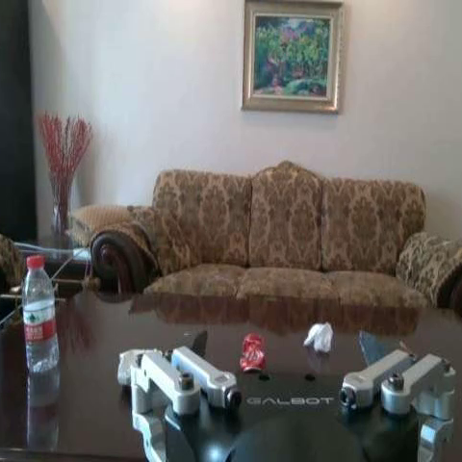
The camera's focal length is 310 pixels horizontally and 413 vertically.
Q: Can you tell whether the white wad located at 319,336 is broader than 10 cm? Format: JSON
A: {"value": false}
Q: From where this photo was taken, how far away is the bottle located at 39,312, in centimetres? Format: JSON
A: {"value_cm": 73.3}
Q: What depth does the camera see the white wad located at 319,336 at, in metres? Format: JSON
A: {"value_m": 0.920}
